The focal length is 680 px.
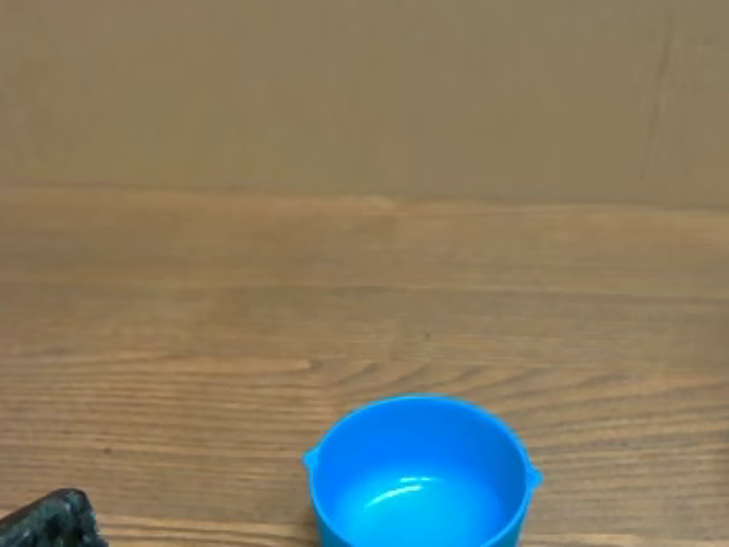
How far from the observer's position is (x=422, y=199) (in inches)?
23.96

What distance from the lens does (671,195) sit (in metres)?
0.585

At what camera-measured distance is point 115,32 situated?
58.6 centimetres

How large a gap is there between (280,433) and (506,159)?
0.344 metres

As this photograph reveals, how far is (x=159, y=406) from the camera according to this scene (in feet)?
1.232

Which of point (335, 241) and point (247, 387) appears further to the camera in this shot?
point (335, 241)

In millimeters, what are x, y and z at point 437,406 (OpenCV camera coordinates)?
(33, 58, 296)

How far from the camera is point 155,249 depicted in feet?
1.769

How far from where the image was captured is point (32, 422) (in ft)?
1.209

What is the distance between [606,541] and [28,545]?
0.853 ft

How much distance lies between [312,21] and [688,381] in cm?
39.6

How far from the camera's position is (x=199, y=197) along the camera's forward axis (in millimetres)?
625

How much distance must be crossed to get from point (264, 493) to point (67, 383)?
14.8 centimetres

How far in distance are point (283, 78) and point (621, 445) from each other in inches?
16.04

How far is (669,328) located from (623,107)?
224 millimetres

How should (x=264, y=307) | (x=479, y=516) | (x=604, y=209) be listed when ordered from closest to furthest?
(x=479, y=516) → (x=264, y=307) → (x=604, y=209)

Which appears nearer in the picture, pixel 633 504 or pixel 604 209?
pixel 633 504

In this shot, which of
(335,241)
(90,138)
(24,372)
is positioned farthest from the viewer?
(90,138)

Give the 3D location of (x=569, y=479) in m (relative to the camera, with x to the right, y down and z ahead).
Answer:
(0.098, 0.098, 0.314)

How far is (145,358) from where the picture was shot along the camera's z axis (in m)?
0.415

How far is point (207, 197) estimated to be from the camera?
624 mm

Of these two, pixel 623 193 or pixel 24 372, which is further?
pixel 623 193

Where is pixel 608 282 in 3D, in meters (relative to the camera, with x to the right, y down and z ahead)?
(0.176, 0.007, 0.473)
